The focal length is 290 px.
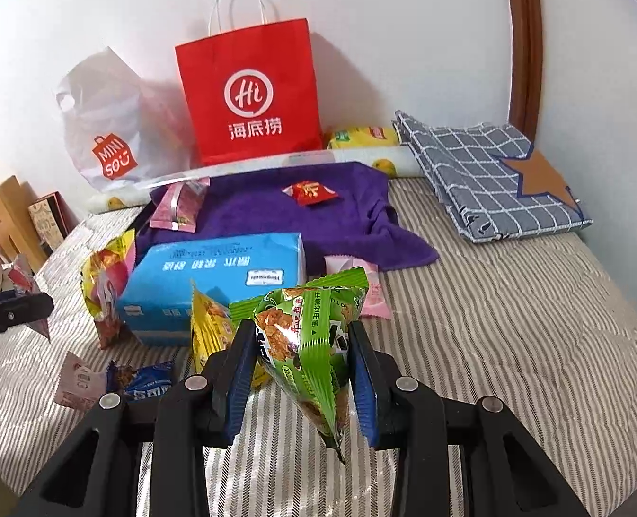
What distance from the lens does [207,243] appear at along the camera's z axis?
246 millimetres

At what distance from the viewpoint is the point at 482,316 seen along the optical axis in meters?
0.233

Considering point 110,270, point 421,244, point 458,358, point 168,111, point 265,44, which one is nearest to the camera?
point 458,358

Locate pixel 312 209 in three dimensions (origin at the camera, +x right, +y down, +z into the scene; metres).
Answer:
(-0.008, -0.064, 0.380)

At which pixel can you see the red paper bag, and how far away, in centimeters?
(251, 93), 41.4 centimeters

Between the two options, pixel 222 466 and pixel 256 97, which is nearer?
pixel 222 466

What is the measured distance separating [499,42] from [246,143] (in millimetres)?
585

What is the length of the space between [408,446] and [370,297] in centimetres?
19.9

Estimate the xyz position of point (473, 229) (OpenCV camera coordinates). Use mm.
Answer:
(175, -31, 295)

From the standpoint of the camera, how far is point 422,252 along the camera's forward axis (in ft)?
0.951

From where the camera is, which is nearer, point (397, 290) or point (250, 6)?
point (397, 290)

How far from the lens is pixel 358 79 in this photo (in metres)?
0.496

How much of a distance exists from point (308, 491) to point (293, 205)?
337 millimetres

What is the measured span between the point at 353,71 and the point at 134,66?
1.520ft

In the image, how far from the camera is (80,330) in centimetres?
24.2

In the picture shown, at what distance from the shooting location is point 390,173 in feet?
1.449

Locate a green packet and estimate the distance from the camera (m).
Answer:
[312,344], 0.094 m

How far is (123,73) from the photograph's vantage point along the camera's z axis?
0.355 metres

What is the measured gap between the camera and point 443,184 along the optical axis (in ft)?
1.127

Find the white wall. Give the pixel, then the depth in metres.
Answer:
(414, 28), 0.413 metres
